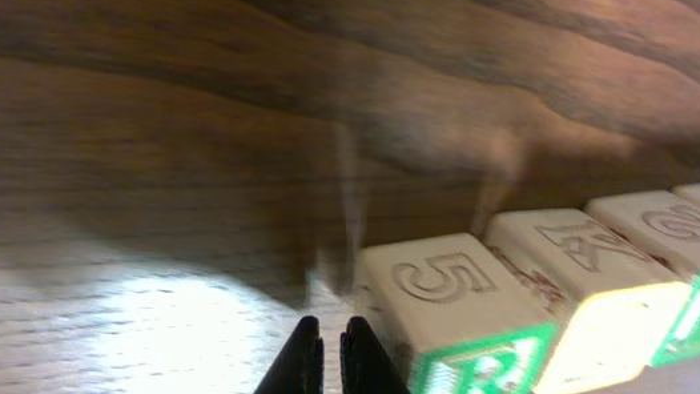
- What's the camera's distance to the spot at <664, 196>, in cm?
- around 12.2 cm
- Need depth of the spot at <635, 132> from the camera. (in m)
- around 0.111 m
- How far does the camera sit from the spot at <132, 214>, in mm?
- around 77 mm
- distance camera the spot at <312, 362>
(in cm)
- around 7.6 cm
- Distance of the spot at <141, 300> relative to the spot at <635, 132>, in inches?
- around 4.8 in
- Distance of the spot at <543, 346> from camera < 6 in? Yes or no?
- yes
